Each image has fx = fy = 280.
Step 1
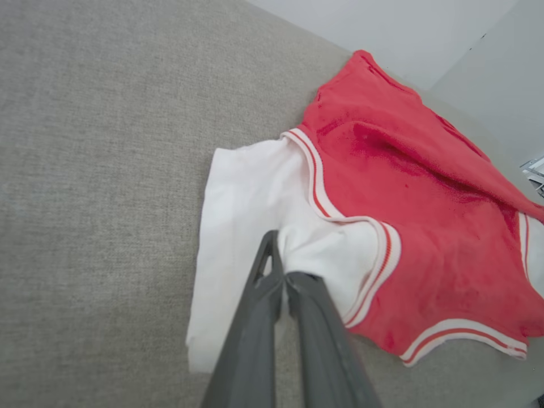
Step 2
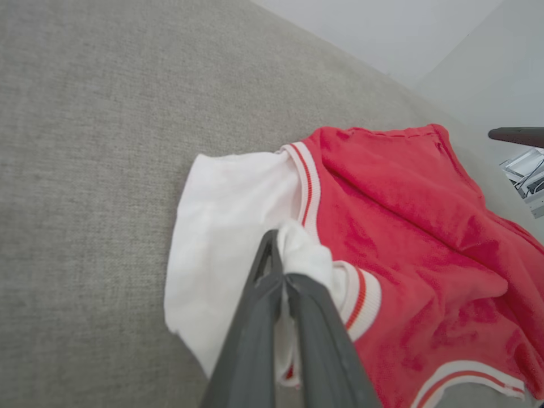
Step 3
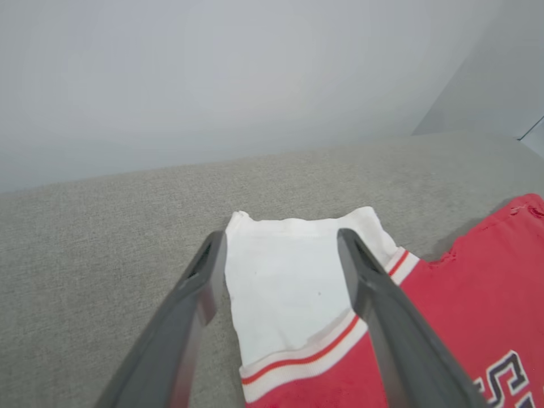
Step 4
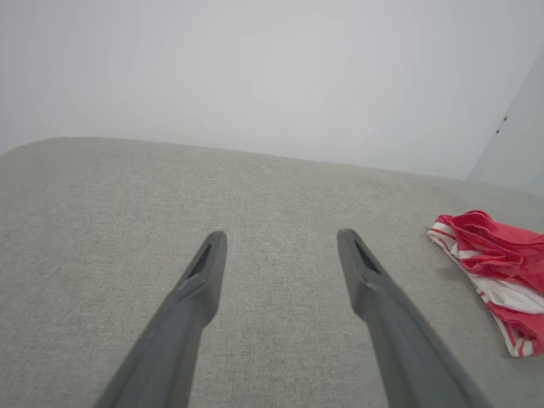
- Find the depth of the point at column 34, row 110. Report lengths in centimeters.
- 58.2 cm
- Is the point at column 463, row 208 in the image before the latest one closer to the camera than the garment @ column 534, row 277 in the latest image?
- No
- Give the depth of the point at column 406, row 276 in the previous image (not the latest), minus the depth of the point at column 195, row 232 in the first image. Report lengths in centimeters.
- 11.9 cm
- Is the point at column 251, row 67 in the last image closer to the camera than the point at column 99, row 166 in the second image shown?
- No
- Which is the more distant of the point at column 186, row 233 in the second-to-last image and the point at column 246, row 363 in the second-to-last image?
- The point at column 186, row 233 in the second-to-last image
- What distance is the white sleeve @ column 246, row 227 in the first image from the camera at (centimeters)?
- 14.7 cm
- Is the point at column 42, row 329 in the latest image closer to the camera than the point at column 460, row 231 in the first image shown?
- Yes
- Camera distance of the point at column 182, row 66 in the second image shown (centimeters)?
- 17.7 cm
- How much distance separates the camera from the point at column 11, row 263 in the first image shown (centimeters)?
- 11.3 cm
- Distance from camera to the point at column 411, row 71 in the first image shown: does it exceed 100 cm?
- No
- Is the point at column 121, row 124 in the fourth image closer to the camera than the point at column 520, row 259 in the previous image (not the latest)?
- No
